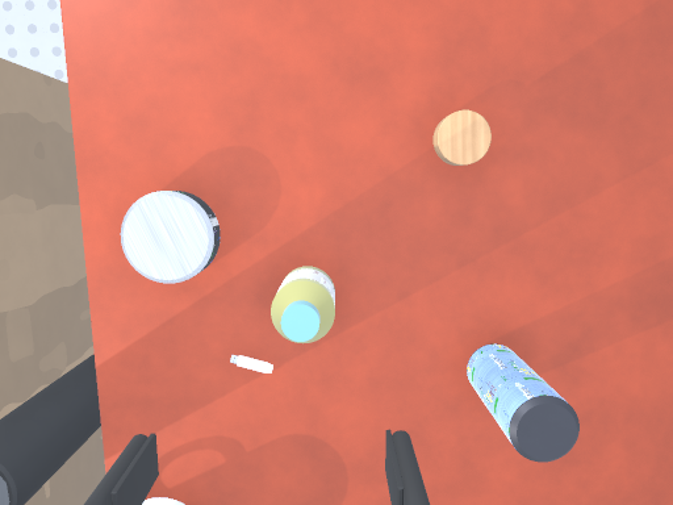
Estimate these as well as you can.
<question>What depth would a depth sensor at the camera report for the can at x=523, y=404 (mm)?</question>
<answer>382mm</answer>
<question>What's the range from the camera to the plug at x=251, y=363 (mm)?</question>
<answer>506mm</answer>
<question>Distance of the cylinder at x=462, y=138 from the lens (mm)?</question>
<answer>462mm</answer>
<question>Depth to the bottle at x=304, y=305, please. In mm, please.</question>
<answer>392mm</answer>
